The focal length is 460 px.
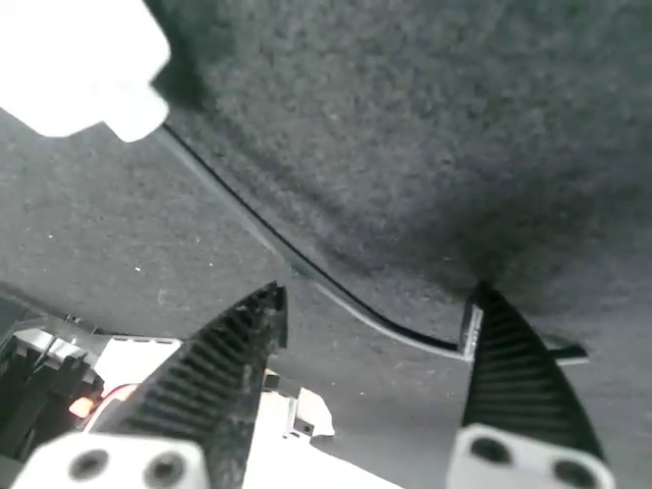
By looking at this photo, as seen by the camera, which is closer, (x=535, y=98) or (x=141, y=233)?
(x=535, y=98)

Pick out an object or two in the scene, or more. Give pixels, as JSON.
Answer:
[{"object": "thin cable", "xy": [256, 225]}]

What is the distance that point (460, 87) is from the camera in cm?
7.9

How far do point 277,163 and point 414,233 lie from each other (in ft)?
0.120

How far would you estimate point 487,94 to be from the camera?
0.258 feet

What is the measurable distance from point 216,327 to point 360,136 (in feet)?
0.181

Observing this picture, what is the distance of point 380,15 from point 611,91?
38mm

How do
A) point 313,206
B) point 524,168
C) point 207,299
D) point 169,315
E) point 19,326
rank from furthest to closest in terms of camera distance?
1. point 19,326
2. point 169,315
3. point 207,299
4. point 313,206
5. point 524,168

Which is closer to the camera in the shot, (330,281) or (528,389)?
(528,389)

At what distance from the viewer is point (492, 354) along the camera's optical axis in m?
0.096

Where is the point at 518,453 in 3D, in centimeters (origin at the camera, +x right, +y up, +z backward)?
(3.1, -3.3, -7.2)

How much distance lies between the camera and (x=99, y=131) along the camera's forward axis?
0.375 ft

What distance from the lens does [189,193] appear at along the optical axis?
0.124 m

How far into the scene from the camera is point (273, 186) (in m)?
0.112

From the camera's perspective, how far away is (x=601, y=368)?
0.134 meters

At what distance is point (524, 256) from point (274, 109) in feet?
0.214

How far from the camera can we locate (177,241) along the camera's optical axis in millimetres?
145

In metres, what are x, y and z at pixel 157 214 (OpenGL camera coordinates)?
(-0.048, 0.007, -0.136)
